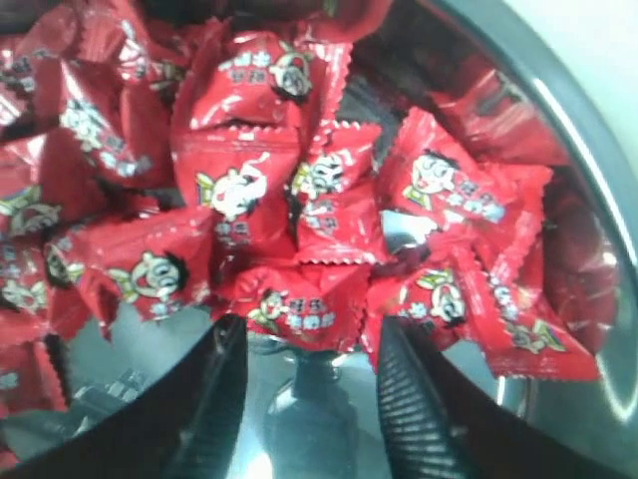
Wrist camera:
Give me the range from the camera to point (593, 55). Use m.
=> 0.132 meters
Point (623, 54): how much farther than point (476, 388)? Use m.
=> 0.047 meters
At what distance from the camera does point (475, 47) appear? Use m.
=> 0.098 meters
